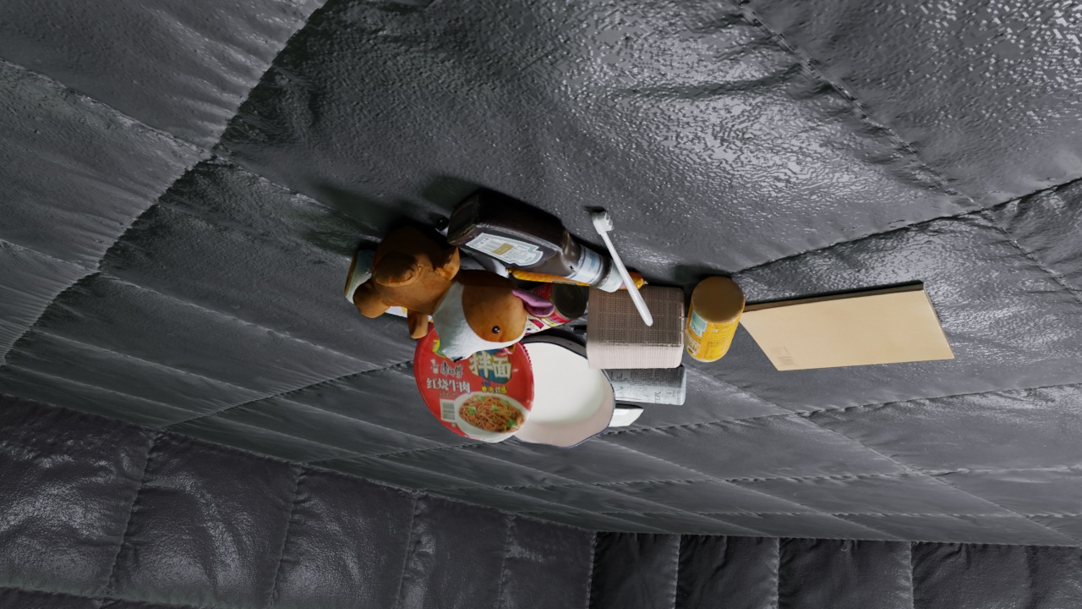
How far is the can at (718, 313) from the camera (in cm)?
91.5
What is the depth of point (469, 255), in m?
0.861
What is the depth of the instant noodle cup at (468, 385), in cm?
109.7
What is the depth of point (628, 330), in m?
0.884
